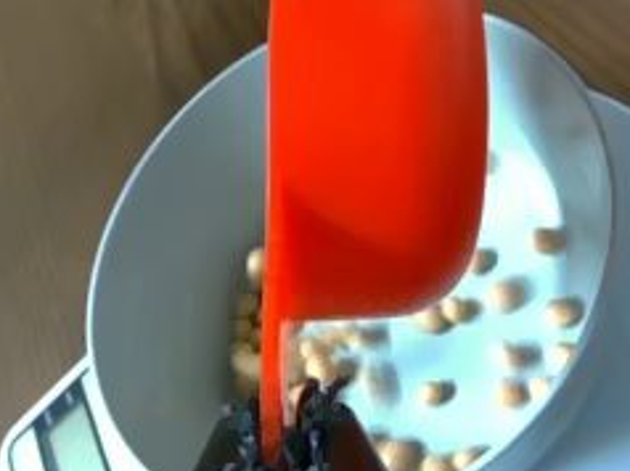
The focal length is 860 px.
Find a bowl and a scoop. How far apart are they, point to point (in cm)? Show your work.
Bowl: at (183, 228), depth ~ 22.1 cm
Scoop: at (379, 48), depth ~ 11.2 cm
Difference in the image plane ~ 4.7 cm
Depth difference = 22.1 - 11.2 = 10.9 cm
Straight-line distance = sqrt(difference in the image plane**2 + depth difference**2) = sqrt(4.7**2 + 10.9**2) = 11.9 cm
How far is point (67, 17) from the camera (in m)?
0.44
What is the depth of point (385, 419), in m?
0.19
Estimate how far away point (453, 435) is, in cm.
18.2
